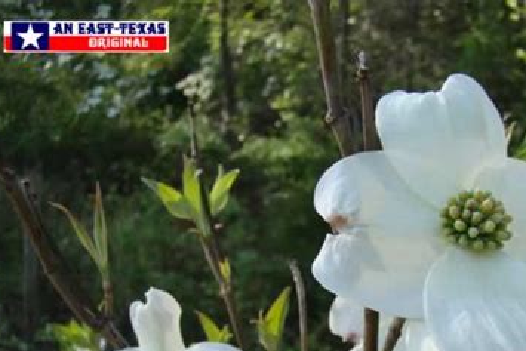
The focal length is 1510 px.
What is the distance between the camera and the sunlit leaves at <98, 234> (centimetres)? 44.5 cm
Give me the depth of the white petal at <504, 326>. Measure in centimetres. 35.7 cm
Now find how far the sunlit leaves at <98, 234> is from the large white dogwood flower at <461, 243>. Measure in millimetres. 123 mm
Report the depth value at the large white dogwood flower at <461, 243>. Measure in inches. 14.7 in
